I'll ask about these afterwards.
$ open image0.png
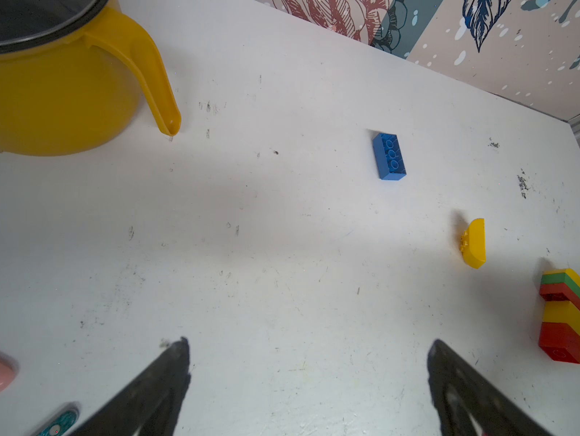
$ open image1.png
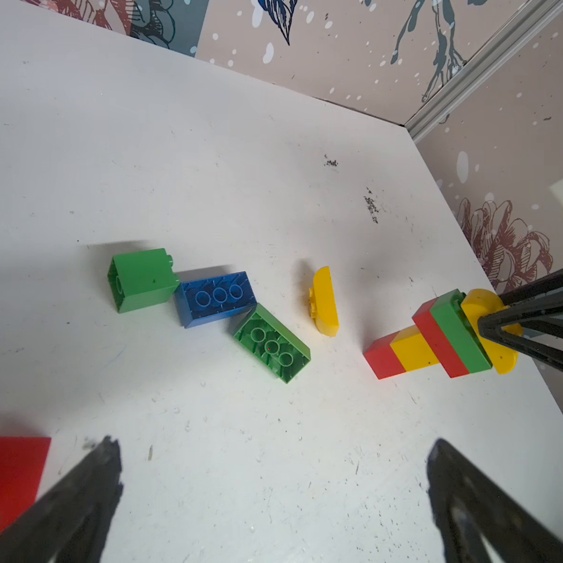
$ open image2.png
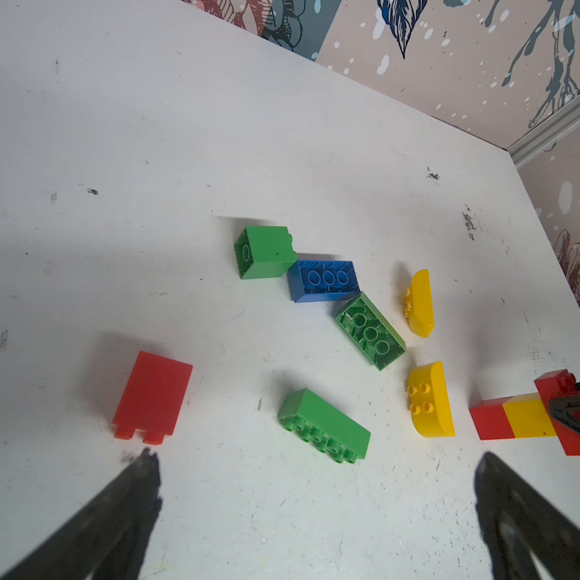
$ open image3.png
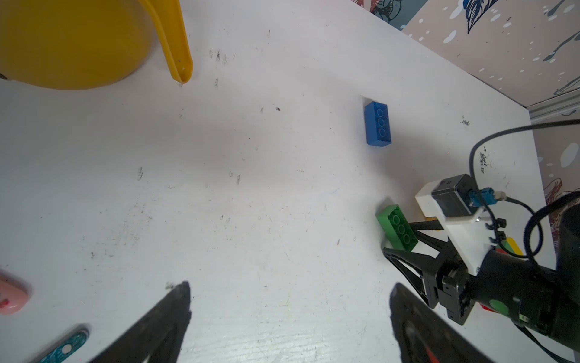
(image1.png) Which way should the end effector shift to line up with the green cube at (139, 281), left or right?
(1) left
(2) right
(1)
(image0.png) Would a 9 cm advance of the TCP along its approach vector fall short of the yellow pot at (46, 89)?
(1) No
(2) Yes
(2)
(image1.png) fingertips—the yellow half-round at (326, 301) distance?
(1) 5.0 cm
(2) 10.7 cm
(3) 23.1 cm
(3)
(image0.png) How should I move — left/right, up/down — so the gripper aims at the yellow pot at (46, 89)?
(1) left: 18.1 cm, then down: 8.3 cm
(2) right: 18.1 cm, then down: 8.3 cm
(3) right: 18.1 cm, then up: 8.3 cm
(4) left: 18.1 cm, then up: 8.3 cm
(4)
